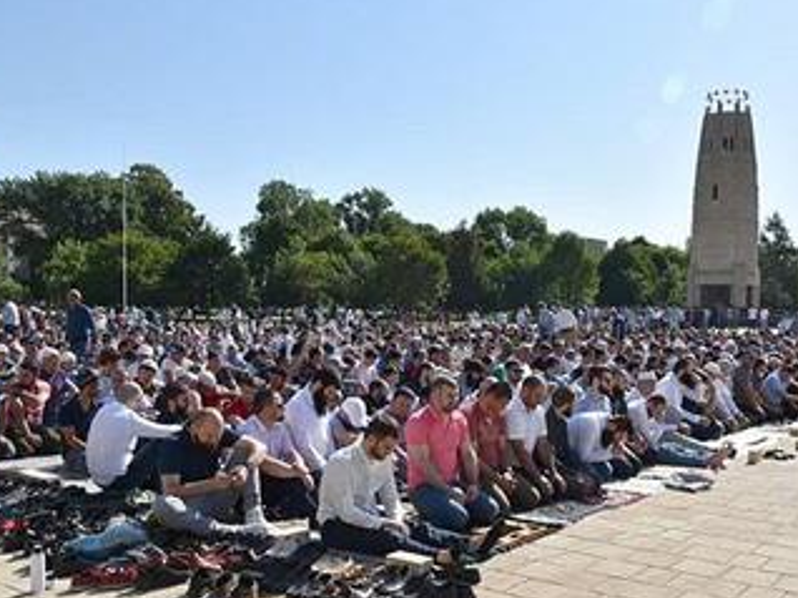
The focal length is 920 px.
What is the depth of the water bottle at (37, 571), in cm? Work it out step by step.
Opposite edges: (38, 551), (38, 596)
Actual size: about 30.7 cm
Apparent size = 596 - 551 = 45 px
Distance = focal length * actual size / apparent size = 920 * 30.7 / 45 = 627.6 cm
